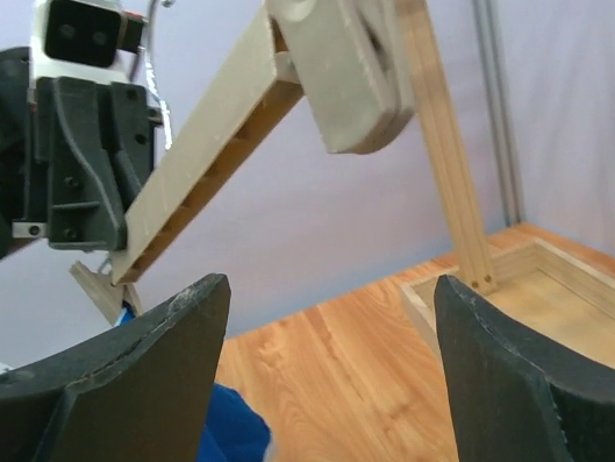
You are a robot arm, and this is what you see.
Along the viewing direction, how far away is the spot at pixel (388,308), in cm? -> 79.0 centimeters
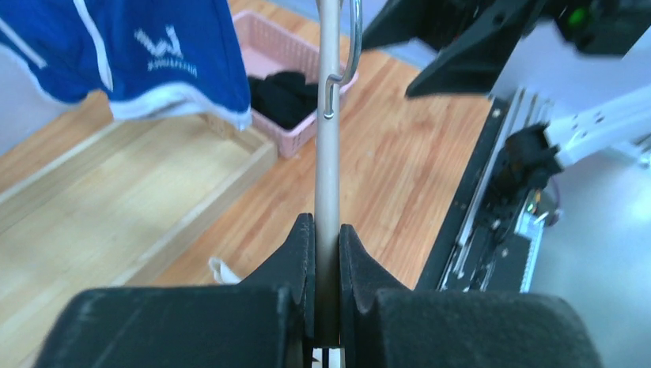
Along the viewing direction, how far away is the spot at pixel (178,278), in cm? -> 50.4 centimeters
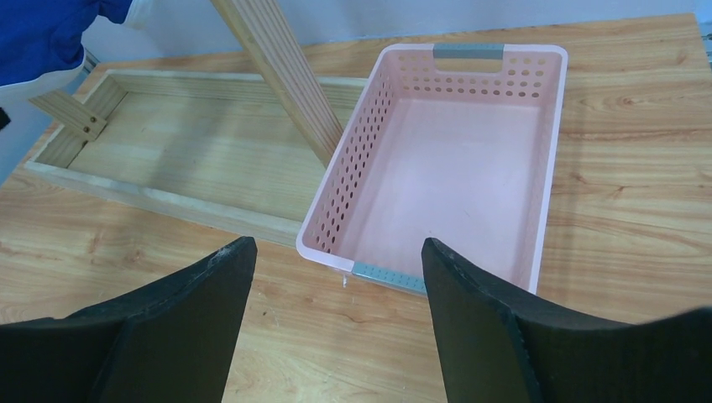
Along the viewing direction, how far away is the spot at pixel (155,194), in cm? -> 47.6 centimeters
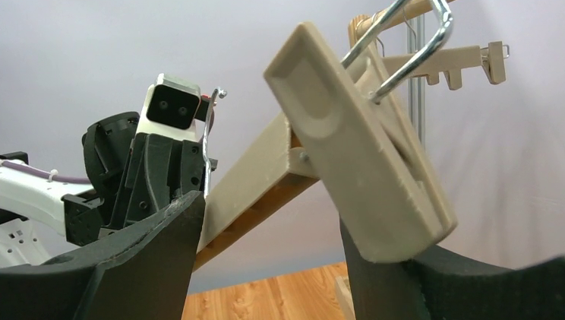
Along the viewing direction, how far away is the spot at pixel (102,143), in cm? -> 33.2 centimeters
